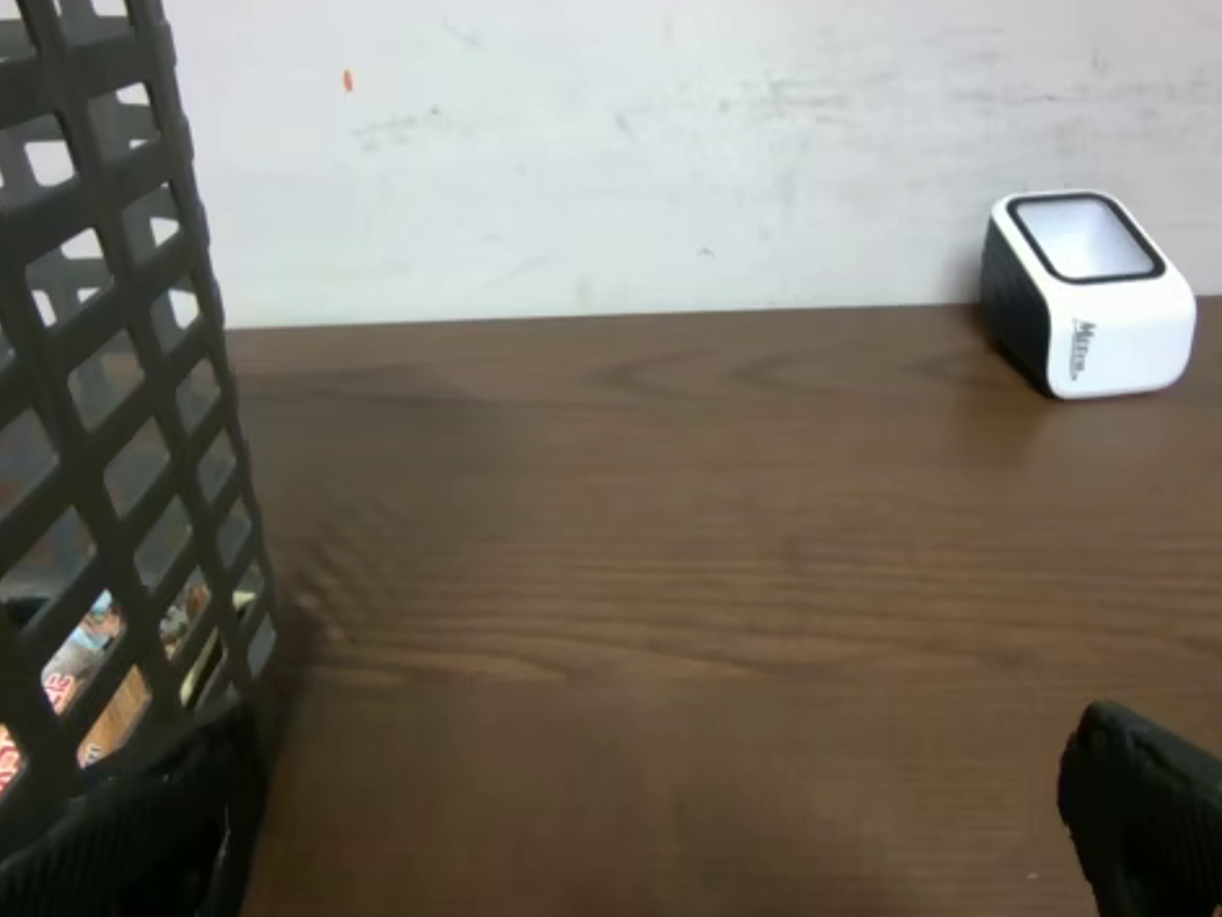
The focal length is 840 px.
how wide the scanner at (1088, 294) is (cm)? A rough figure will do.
12 centimeters
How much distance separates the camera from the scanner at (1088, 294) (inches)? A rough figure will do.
18 inches
